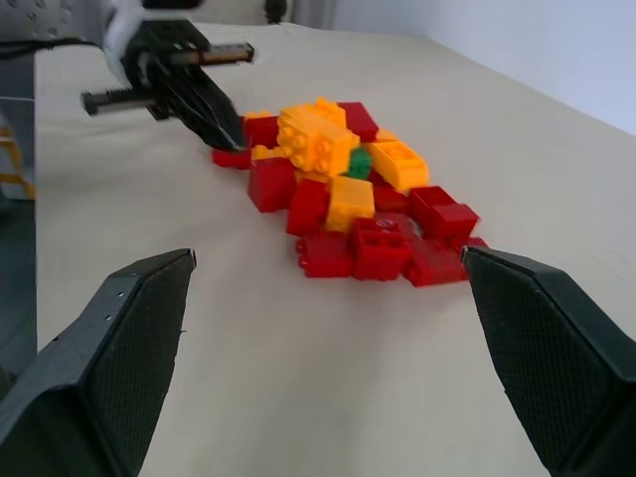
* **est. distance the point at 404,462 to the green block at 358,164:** 22.4 cm.
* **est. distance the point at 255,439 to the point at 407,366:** 8.7 cm.
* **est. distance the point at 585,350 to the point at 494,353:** 2.8 cm.
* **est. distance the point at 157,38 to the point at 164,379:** 24.2 cm.
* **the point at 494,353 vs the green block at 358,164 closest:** The point at 494,353.
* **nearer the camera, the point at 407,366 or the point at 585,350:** The point at 585,350.
